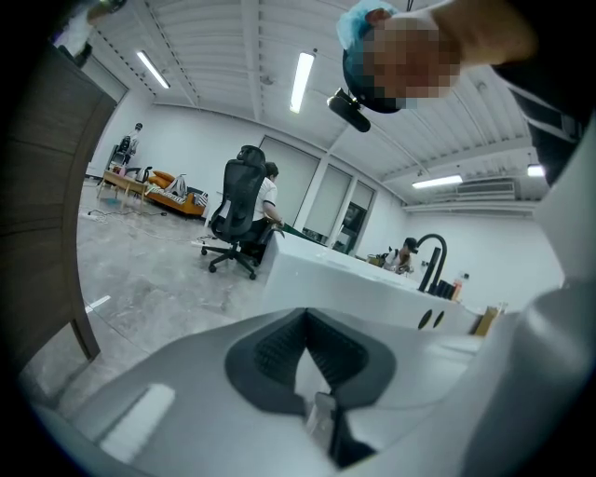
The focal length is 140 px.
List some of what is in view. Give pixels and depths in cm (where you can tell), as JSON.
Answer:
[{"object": "black faucet", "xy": [433, 261]}, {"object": "office chair", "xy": [240, 215], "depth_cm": 113.1}, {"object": "tub", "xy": [354, 280], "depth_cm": 30.5}]

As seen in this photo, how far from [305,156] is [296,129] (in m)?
0.673

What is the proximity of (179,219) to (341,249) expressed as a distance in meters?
3.772

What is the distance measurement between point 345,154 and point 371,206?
1575mm

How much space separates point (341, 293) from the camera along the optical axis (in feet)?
0.985

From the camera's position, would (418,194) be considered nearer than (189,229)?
No

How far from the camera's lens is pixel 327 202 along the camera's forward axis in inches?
137.13

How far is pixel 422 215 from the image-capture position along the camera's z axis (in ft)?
10.933

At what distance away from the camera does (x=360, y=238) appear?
3612 millimetres

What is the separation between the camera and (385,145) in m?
2.279

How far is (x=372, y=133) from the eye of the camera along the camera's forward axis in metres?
2.126

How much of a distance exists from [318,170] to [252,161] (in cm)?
261.0

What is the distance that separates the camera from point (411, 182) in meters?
2.839

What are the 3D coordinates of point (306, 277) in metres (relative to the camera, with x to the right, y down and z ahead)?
(0.013, 0.079, 0.276)

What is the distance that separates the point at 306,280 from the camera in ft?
0.909

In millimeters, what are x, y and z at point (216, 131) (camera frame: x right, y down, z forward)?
(-2030, -2588, 2624)

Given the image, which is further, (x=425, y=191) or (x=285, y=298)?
(x=425, y=191)

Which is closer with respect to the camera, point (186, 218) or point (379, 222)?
point (186, 218)
